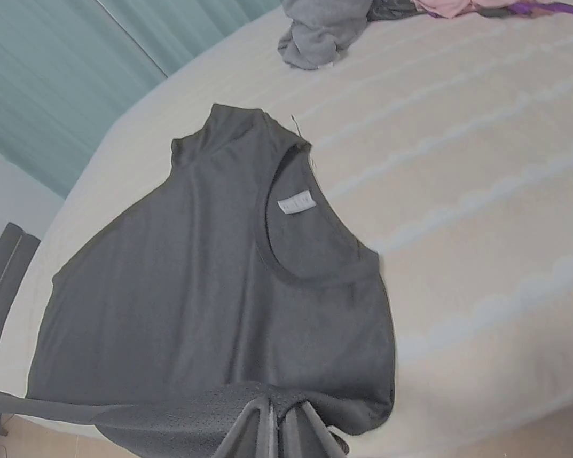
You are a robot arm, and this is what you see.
What's the distance to point (67, 301) from the camera position?
=> 16.3 in
How much more depth does point (409, 119) have than point (476, 159)?
=> 2.4 in
Point (337, 266) — depth?
=> 8.1 in
Quick one: point (254, 139) or point (272, 330), which is farther out from the camera?
=> Point (254, 139)
